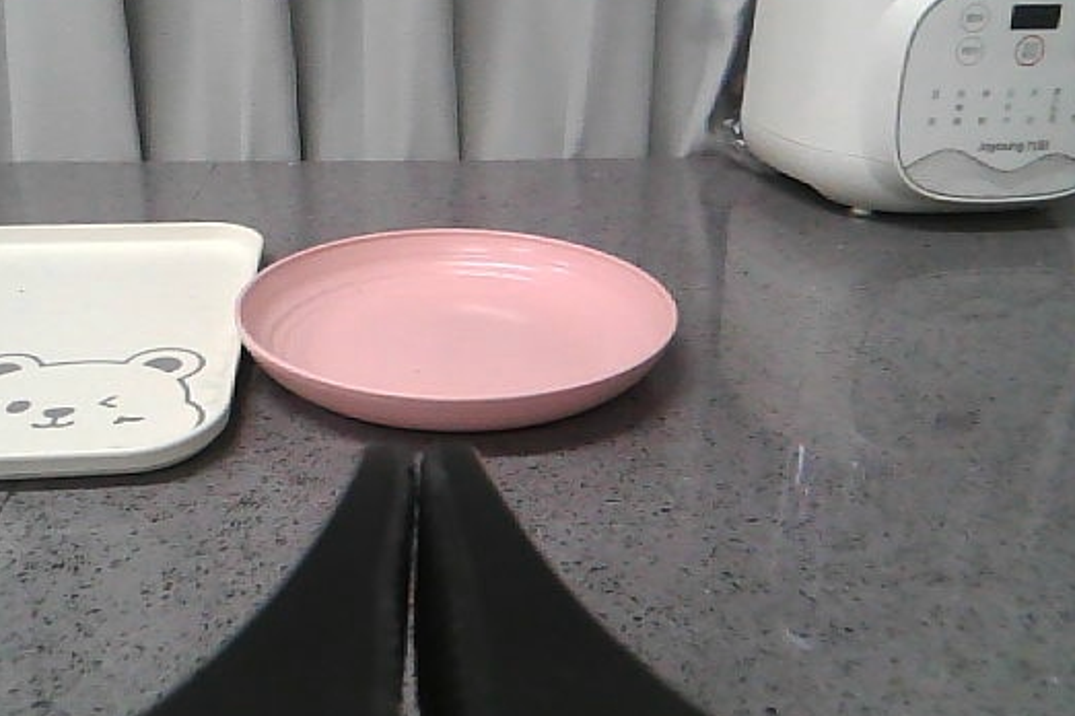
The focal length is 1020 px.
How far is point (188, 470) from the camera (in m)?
0.38
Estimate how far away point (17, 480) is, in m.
0.37
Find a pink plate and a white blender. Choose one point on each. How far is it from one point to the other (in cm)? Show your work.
Pink plate: pixel (441, 330), depth ~ 48.5 cm
White blender: pixel (911, 81), depth ~ 61.0 cm
Difference across the image ~ 31.3 cm
Depth difference = 61.0 - 48.5 = 12.5 cm
Total distance = sqrt(difference across the image**2 + depth difference**2) = sqrt(31.3**2 + 12.5**2) = 33.7 cm
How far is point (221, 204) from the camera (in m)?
0.71
